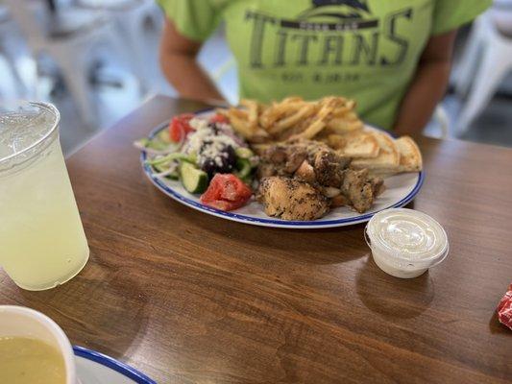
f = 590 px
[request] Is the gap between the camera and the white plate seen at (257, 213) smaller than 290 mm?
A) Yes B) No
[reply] B)
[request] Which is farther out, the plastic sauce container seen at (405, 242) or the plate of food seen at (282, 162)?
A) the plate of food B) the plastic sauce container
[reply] A)
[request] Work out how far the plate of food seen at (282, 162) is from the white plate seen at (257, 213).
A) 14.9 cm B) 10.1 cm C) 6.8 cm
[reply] C)
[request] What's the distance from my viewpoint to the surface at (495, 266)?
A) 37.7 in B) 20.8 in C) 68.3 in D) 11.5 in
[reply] B)
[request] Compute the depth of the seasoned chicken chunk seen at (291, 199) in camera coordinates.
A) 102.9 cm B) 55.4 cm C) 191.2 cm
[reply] B)
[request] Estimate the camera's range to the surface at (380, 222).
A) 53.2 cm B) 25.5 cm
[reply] A)
